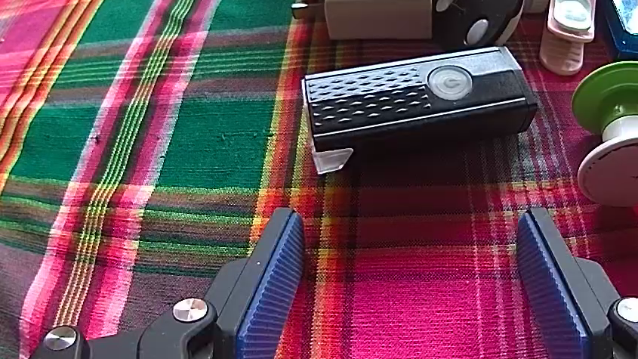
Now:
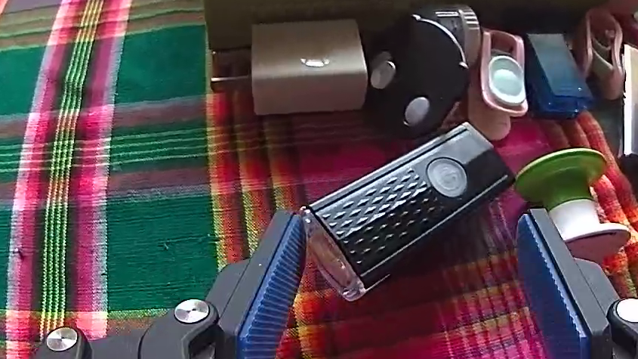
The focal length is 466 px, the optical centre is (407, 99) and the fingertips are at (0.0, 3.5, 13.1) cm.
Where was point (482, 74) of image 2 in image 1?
[550, 7]
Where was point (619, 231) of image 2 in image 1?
out of view
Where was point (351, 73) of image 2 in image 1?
out of view
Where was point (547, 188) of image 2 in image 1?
[607, 108]
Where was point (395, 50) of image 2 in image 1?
out of view
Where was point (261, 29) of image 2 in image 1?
out of view
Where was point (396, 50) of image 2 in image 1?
out of view
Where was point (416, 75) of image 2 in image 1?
[479, 1]
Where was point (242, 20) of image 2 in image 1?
out of view
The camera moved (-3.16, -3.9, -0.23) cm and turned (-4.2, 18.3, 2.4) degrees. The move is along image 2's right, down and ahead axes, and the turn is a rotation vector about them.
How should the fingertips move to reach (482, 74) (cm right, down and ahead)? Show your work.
In image 1: (550, 7)
Lens distortion: small
Without the rotation = (550, 7) rotated by (4.2, -18.3, -2.4) degrees = (393, -27)
Shift in y = -27 − 74 = -101 px
Pixels from centre = -27 − 99 = -126 px
Depth = (focal length × move down − pixels from centre × move ahead) ÷ shift = (466 × (-3.9) − (-126) × (-0.23)) ÷ (-101) = (-1817.4 − 28.98) ÷ (-101) = -1846.38 ÷ (-101) = 18.3 cm
Right of the camera = (x − centre x) × depth ÷ focal length = (482 − 407) × 18.3 ÷ 466 = 2.9 cm
Down from the camera = (y − centre y) × depth ÷ focal length = (74 − 99) × 18.3 ÷ 466 = -1.0 cm
From the fingertips = (right, down, depth) − fingertips = (2.9, -1.0, 18.3) − (0.0, 3.5, 13.1) = (2.9, -4.5, 5.2) cm
Would the fingertips close on that exact spot? no
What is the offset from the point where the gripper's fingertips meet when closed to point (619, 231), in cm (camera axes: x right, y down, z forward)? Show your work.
In image 1: out of view, so can't triangulate
Estimated depth ≈ 12.7 cm
Right of the camera ≈ 6.4 cm
Down from the camera ≈ 4.0 cm
From the fingertips = (right, down, depth) − fingertips = (6.4, 4.0, 12.7) − (0.0, 3.5, 13.1) = (6.4, 0.5, -0.4) cm
Would the fingertips close on that exact spot? no
